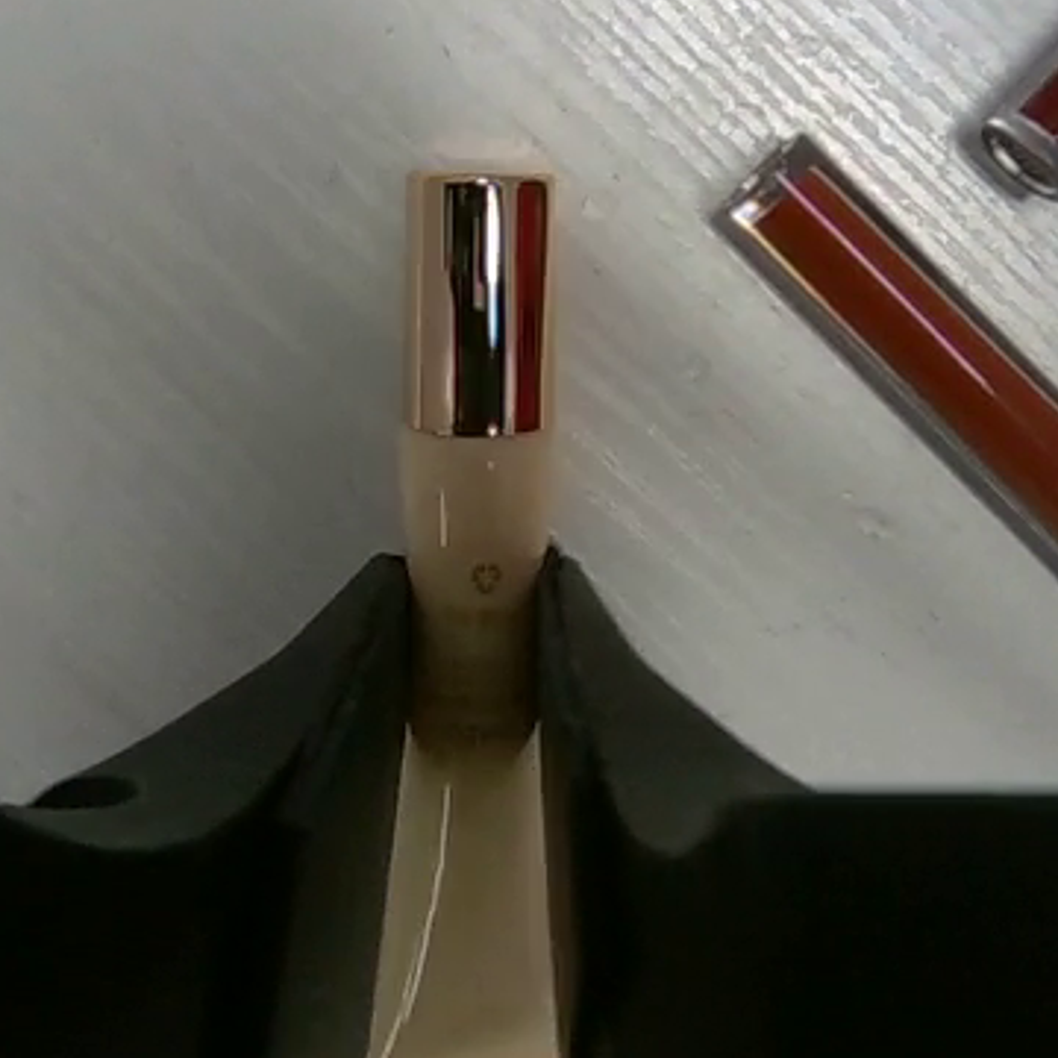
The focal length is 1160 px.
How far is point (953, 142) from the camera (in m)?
0.136
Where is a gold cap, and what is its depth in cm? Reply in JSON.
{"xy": [474, 227], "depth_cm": 13.1}
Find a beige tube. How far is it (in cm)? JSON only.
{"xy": [468, 1000], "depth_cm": 15.1}
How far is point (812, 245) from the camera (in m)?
0.131
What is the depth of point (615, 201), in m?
0.138
